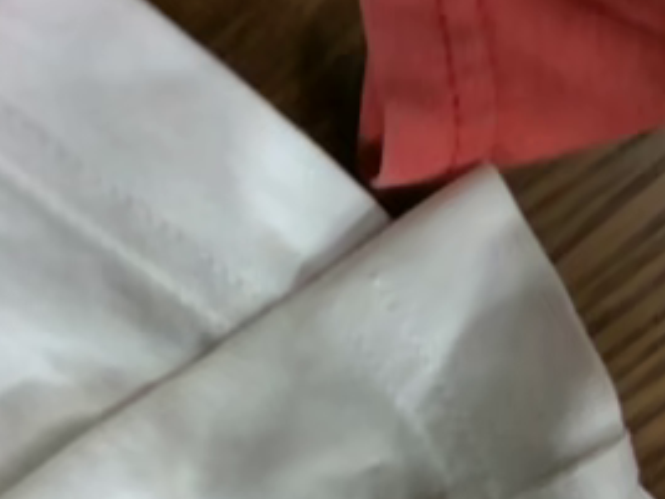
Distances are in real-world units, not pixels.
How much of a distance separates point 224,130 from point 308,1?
0.019 metres

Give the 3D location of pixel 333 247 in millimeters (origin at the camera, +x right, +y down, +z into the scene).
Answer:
(0, 0, 103)

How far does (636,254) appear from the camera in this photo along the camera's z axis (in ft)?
0.371

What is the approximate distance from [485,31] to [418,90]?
0.037 feet

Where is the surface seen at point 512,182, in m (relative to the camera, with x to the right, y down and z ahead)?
(0.025, -0.009, 0.109)

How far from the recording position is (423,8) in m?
0.095

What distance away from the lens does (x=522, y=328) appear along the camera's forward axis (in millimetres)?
104

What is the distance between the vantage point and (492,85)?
9.5cm

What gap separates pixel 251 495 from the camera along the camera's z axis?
114mm

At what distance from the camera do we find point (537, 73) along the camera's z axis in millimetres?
97

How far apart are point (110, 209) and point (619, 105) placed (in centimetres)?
6.5

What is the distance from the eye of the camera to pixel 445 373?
0.105 metres

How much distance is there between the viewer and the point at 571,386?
0.105 meters

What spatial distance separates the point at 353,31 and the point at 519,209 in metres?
0.033

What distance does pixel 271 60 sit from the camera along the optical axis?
0.104 m

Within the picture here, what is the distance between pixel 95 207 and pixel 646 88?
0.229 ft

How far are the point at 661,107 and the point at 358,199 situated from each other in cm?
4.0

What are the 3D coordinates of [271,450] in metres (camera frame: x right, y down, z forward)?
(-0.008, 0.028, 0.112)
